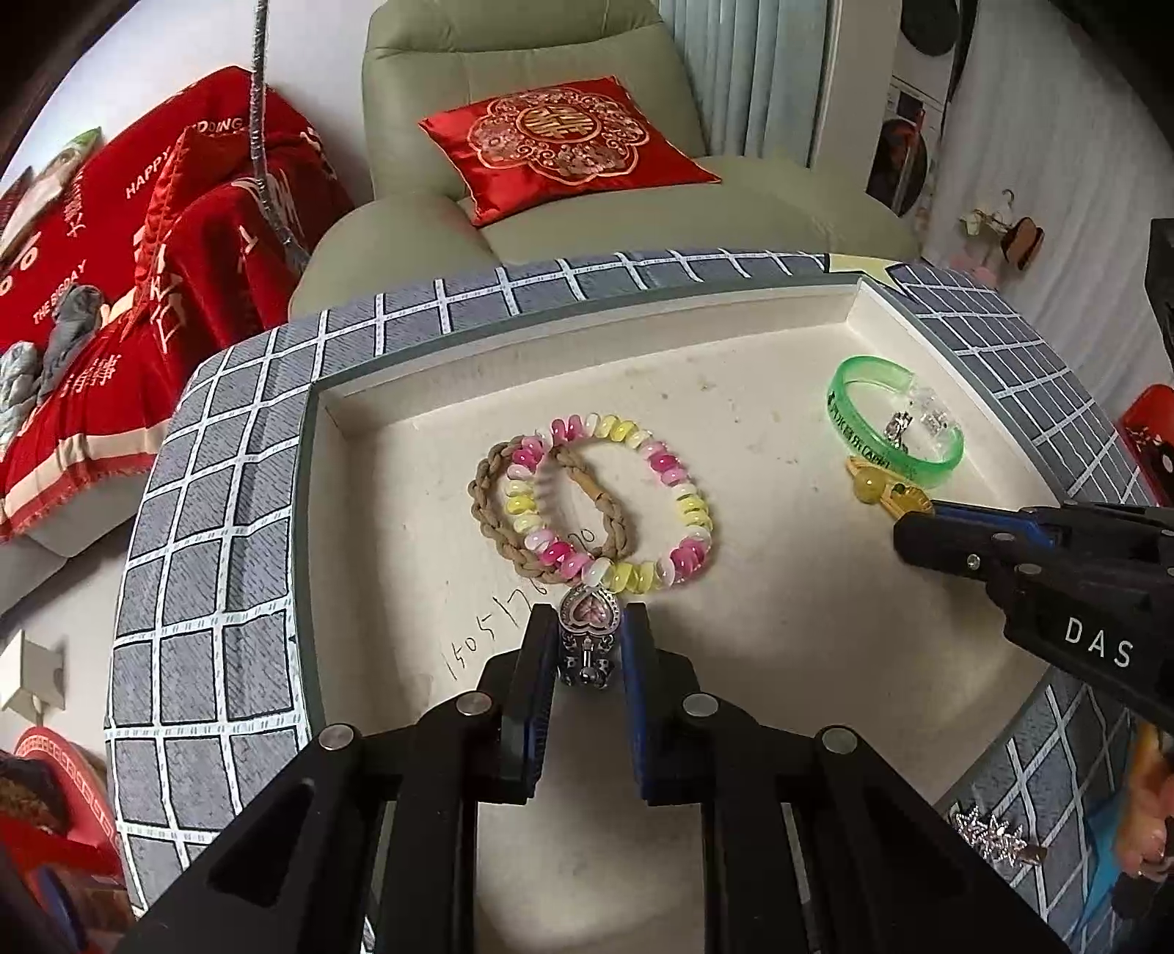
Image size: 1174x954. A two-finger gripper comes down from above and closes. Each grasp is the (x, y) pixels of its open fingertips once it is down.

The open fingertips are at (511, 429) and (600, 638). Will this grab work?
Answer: Yes

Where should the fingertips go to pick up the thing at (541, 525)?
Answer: [[544, 422], [610, 627]]

